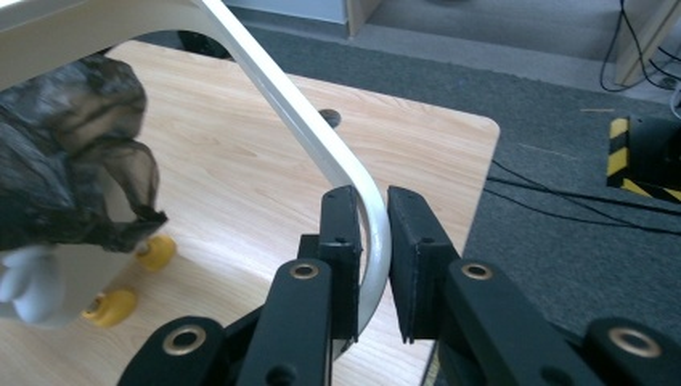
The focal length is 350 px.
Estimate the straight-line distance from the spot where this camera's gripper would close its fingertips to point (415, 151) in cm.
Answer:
39.4

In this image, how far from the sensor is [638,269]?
954mm

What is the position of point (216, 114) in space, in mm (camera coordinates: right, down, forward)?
(-207, -130, 584)

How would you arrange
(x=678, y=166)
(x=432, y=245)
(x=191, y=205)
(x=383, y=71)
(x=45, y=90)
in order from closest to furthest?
(x=432, y=245), (x=45, y=90), (x=191, y=205), (x=678, y=166), (x=383, y=71)

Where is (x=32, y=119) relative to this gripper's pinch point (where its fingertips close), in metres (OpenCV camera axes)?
(-0.186, -0.049, 0.087)

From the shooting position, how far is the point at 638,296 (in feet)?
3.010

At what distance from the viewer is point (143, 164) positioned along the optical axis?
27.5cm

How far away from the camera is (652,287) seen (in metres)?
0.926

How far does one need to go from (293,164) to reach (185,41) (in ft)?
5.298

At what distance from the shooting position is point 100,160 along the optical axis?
0.791 ft

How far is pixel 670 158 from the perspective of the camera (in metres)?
1.100

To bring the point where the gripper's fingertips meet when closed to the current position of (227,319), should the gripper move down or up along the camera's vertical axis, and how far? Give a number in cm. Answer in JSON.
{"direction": "down", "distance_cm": 13.2}

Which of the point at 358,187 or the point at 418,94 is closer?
the point at 358,187

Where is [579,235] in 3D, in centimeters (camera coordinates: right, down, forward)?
(71.0, 12.7, 102.6)

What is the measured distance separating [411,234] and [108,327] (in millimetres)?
439

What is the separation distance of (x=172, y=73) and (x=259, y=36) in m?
1.327

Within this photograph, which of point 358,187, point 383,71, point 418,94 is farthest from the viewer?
point 383,71

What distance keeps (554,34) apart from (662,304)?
3.999 feet

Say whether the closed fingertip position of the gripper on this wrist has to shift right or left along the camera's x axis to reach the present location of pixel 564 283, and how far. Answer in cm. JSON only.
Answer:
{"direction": "right", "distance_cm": 61.2}

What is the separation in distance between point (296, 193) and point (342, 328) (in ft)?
1.297

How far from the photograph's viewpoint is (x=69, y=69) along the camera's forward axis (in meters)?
0.212

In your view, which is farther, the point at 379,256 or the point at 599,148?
the point at 599,148

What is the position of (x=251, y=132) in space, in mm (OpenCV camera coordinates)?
(-139, -95, 550)

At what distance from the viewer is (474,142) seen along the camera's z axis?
487mm

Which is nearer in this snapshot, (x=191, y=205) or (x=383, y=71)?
(x=191, y=205)

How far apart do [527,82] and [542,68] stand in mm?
117

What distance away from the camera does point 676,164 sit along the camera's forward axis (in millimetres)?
1083
